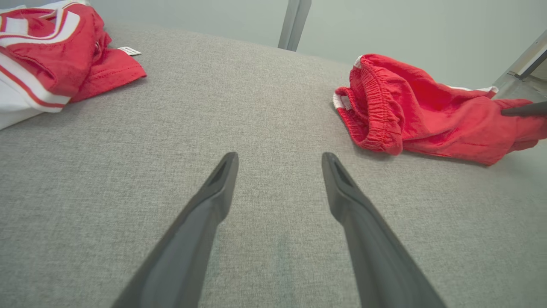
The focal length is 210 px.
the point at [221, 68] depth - 27.7cm
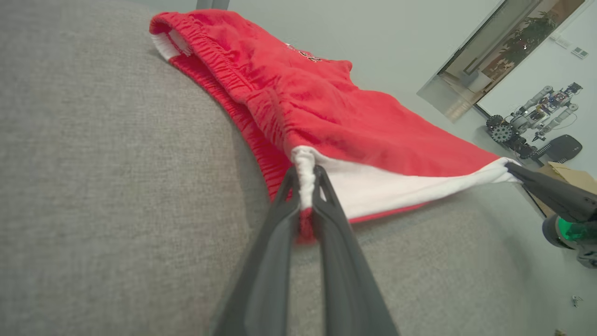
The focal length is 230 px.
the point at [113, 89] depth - 13.2cm
